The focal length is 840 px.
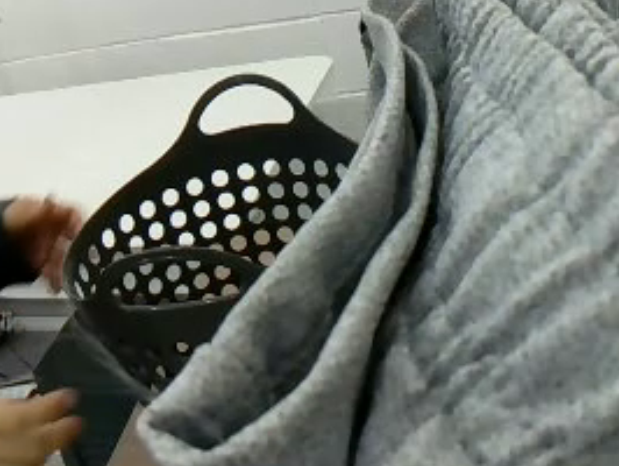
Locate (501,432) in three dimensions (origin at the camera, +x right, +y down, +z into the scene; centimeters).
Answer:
(2.3, 2.5, 10.0)

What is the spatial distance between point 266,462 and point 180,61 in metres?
1.802

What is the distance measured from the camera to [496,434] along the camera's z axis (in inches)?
3.95

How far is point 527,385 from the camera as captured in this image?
10.0 cm

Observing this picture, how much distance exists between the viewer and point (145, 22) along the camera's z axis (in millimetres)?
1814

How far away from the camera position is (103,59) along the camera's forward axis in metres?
1.877

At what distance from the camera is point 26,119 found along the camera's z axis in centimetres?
143.0

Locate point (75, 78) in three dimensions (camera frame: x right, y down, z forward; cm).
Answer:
(-55.7, -35.3, 191.8)

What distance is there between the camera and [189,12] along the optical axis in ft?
5.839

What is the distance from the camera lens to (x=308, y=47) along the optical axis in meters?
1.759

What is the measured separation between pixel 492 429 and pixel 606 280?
23 millimetres

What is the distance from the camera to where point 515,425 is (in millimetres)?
100

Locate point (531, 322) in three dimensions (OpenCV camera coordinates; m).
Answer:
(0.027, 0.011, 0.100)

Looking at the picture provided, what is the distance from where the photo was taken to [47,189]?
46.09 inches
